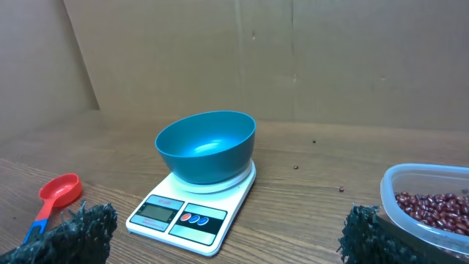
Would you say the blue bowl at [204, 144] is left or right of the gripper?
left
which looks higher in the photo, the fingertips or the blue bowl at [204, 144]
the blue bowl at [204, 144]
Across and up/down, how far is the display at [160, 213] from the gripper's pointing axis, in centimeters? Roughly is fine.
11 centimeters left, then 19 centimeters down
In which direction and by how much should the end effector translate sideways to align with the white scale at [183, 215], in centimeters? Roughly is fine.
7 centimeters left
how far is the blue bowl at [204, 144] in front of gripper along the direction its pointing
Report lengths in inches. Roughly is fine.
approx. 14 inches
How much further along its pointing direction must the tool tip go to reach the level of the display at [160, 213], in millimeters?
approx. 199 millimeters
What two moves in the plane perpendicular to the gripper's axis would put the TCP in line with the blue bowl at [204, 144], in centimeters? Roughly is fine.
6 centimeters left, then 15 centimeters down
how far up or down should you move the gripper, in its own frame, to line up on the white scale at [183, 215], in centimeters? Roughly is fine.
18 centimeters down
